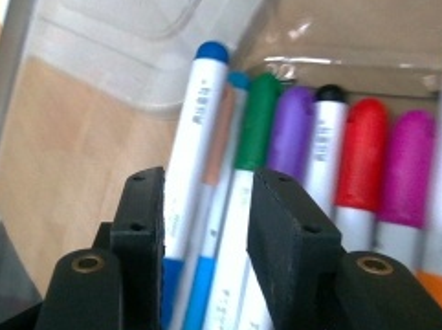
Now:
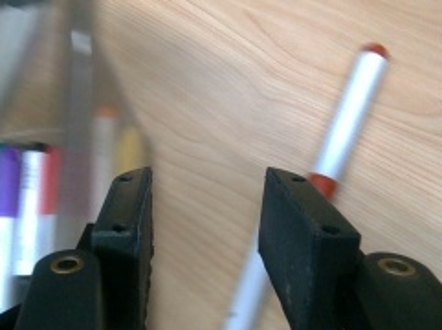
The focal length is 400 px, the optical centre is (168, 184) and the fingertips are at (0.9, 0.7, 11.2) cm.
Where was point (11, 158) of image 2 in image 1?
[303, 109]
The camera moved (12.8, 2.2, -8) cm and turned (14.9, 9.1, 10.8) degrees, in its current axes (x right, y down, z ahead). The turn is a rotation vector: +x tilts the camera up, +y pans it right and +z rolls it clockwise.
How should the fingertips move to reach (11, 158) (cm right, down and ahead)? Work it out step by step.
Same point in image 1: (303, 109)
Lens distortion: small
Without the rotation = (303, 109) rotated by (-14.9, -9.1, -10.8) degrees = (228, 198)
Disparity in x = 228 - 11 = 217 px
Pixels from centre = 228 - 168 = 60 px
Depth = (focal length × move right - pixels from centre × move ahead) / disparity = (400 × 12.8 - 60 × (-8)) / 217 = (5120 - (-480)) / 217 = 5600 / 217 = 25.8 cm
Right of the camera = (x - centre x) × depth / focal length = (11 - 168) × 25.8 / 400 = -10.1 cm
Down from the camera = (y - centre y) × depth / focal length = (158 - 184) × 25.8 / 400 = -1.7 cm
Offset = (right, down, depth) - fingertips = (-10.1, -1.7, 25.8) - (0.9, 0.7, 11.2) = (-11.0, -2.4, 14.6) cm
Between the fingers? no
